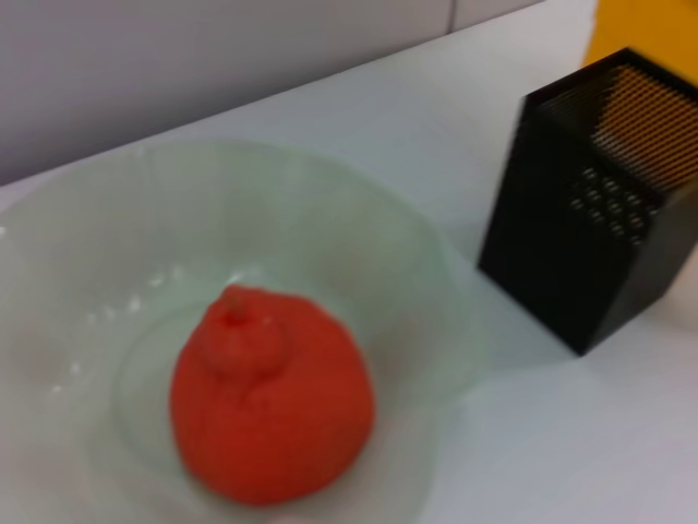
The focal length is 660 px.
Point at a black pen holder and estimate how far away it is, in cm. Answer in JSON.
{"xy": [594, 219], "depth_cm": 27.4}
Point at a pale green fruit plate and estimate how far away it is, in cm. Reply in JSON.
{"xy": [414, 251], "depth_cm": 30.5}
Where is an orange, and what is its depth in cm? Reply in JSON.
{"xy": [272, 404], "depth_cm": 24.8}
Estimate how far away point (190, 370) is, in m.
0.268
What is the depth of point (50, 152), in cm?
40.4
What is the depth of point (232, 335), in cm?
24.3
